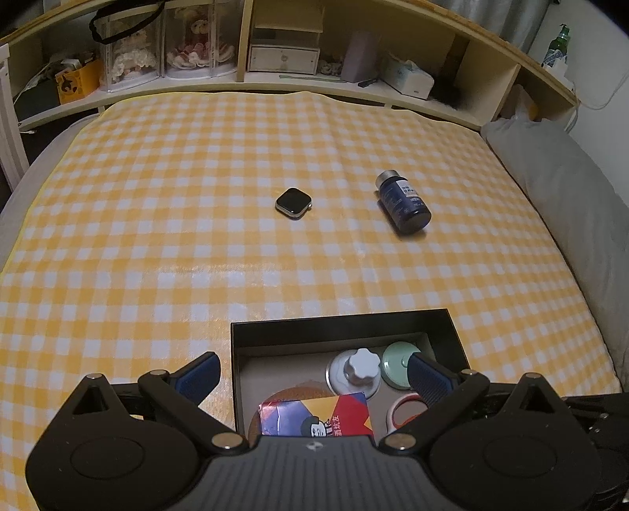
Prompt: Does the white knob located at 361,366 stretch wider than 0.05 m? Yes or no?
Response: no

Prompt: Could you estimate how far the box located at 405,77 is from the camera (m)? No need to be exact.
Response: 0.60 m

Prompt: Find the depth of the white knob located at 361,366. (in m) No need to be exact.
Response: 0.24 m

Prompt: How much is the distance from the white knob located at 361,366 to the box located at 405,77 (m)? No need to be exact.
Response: 0.75 m

